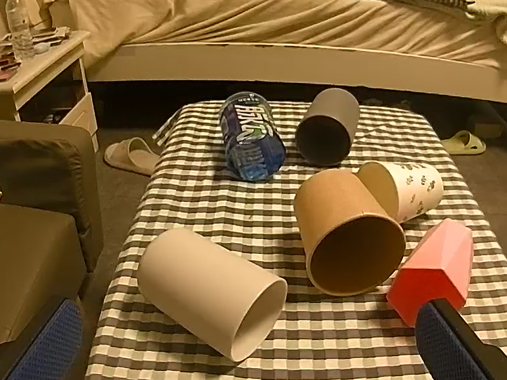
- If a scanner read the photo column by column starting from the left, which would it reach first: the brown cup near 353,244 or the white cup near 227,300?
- The white cup.
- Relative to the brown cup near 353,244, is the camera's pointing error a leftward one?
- Yes.
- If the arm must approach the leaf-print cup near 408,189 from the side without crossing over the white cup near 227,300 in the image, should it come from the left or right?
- Right.
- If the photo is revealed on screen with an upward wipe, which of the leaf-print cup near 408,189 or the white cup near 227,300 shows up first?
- The white cup.
